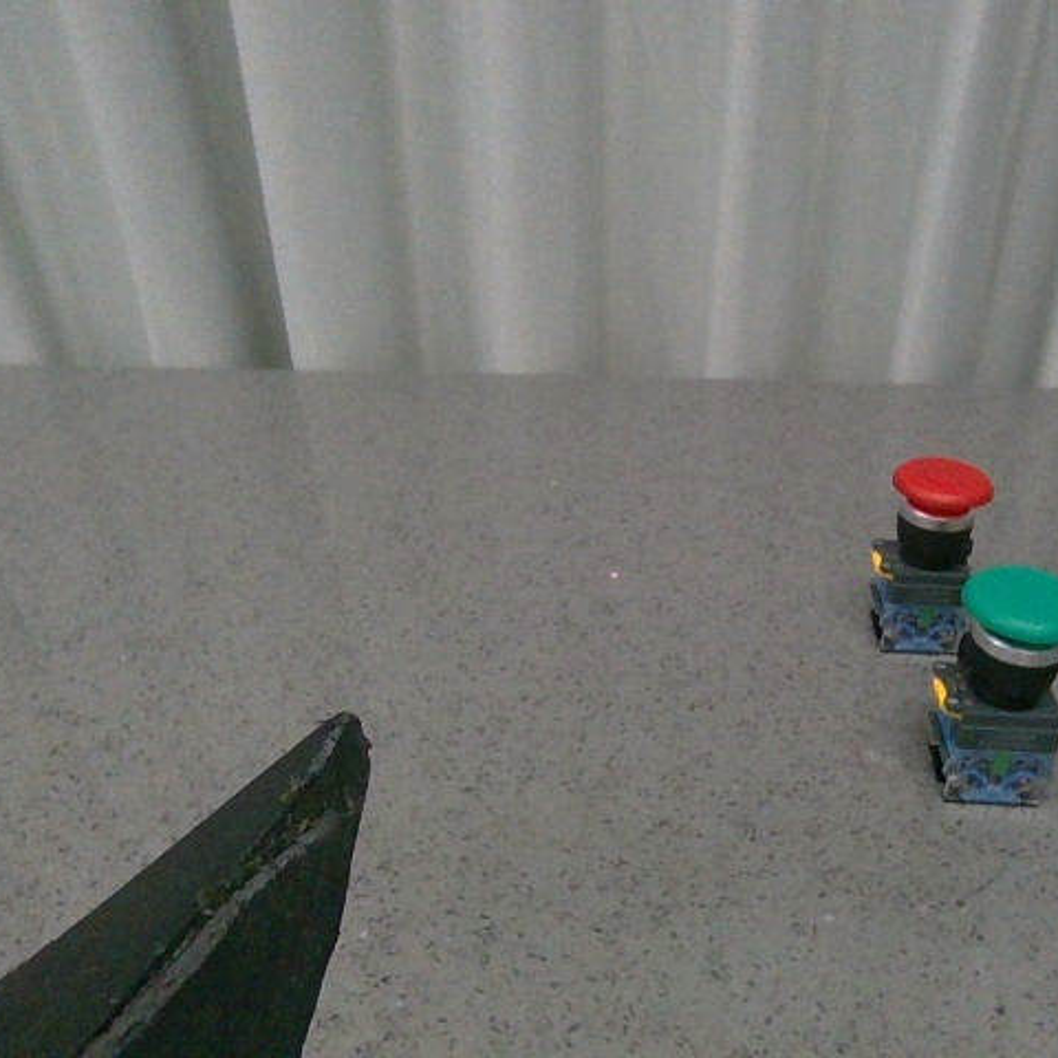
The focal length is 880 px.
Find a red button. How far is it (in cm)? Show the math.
Pixel: (942, 486)
Opposite edges: (895, 487), (992, 487)
Size in the image = 992 - 895 = 97 px
Actual size ≈ 3.6 cm
Depth = focal length · actual size / size in the image = 880 · 3.6 / 97 = 32.7 cm
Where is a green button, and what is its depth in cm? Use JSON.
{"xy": [1026, 605], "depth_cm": 25.8}
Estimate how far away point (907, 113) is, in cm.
58.5
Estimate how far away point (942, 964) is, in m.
0.242
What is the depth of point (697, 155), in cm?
59.5
